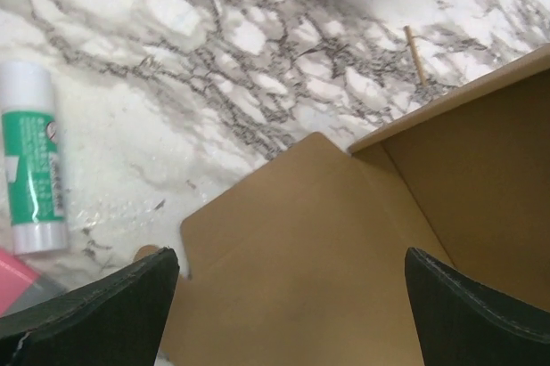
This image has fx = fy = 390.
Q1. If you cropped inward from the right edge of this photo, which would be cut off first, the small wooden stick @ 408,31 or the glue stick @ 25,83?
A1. the small wooden stick

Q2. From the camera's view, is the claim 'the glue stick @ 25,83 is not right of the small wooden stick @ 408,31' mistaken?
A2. no

